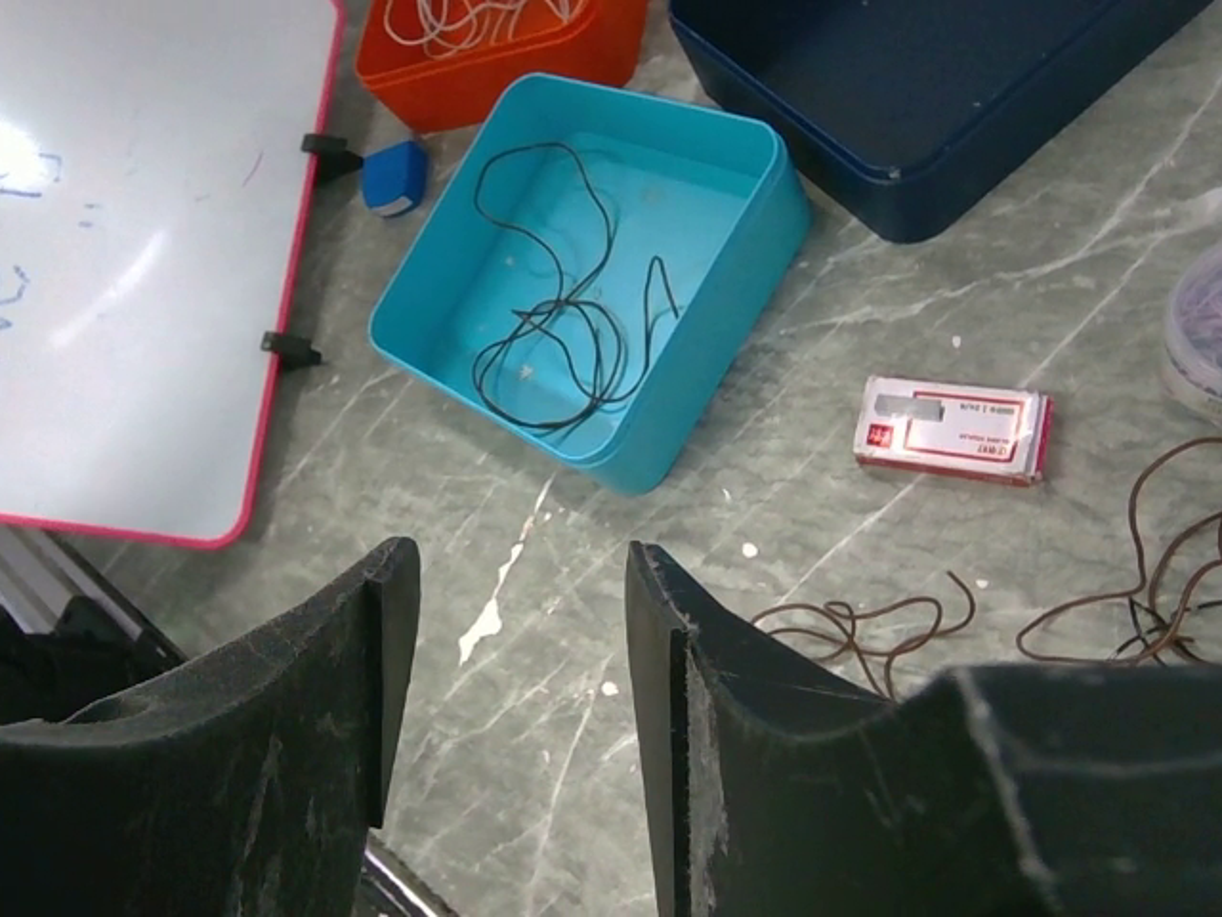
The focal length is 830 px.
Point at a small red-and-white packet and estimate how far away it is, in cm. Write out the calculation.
Position in the image: (940, 428)
Opposite edges: (947, 474), (958, 387)
Apparent span = sqrt((958 - 947)^2 + (474 - 387)^2) = 88 px
Real span ≈ 3.8 cm
Distance = focal length * real span / apparent span = 830 * 3.8 / 88 = 35.8 cm
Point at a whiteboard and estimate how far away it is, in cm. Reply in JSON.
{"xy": [46, 256], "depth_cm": 54.0}
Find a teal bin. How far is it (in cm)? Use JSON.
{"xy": [529, 342], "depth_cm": 48.3}
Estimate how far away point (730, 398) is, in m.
0.41
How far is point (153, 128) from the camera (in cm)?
56.8
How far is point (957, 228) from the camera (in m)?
0.38
